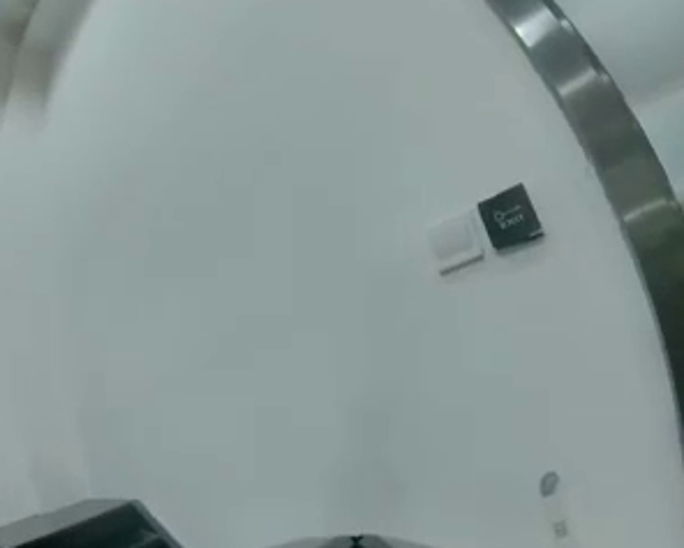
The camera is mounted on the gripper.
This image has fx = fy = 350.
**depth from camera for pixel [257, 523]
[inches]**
Measured from the camera, pixel [257, 523] is 33.5 in away.

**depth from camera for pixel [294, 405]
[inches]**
Measured from the camera, pixel [294, 405] is 31.1 in away.

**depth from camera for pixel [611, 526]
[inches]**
Measured from the camera, pixel [611, 526] is 14.9 in away.

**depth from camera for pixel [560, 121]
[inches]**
Measured from the camera, pixel [560, 121] is 20.6 in away.

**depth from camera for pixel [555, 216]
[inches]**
Measured from the camera, pixel [555, 216] is 20.4 in away.

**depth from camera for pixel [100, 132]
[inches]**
Measured from the camera, pixel [100, 132] is 64.9 in away.

